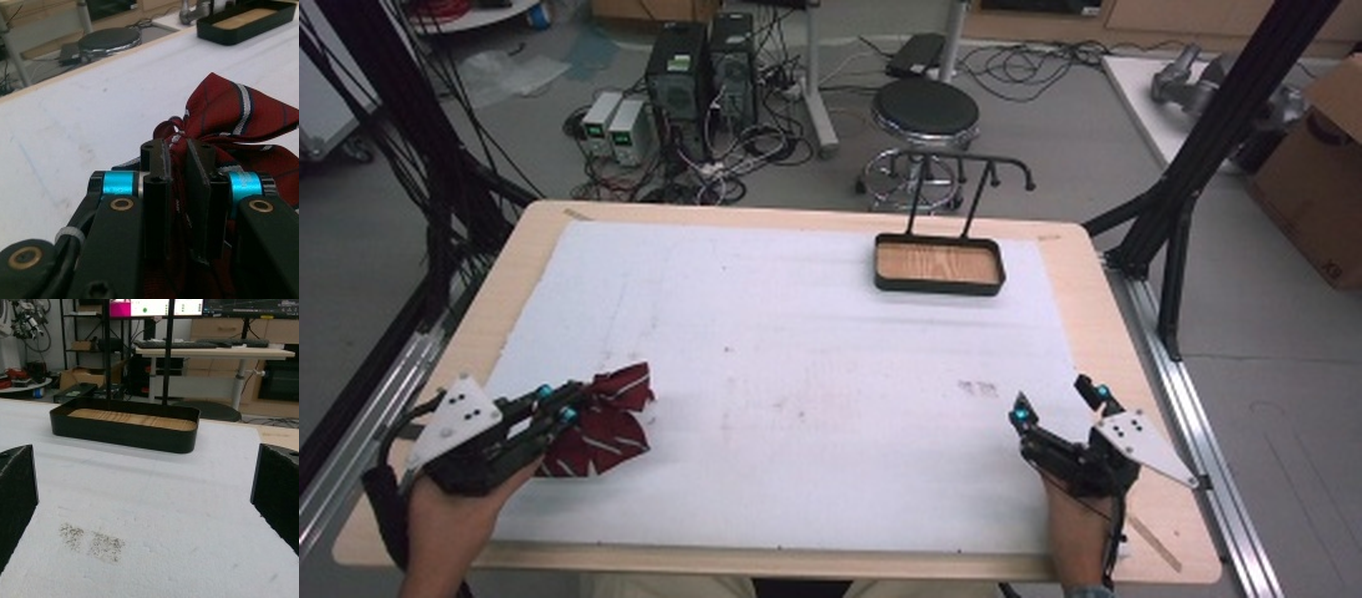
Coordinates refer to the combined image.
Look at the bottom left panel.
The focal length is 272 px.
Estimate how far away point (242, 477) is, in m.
0.274
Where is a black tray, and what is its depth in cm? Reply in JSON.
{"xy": [124, 433], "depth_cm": 33.6}
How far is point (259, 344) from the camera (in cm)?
155.6
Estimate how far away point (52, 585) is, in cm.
16.3
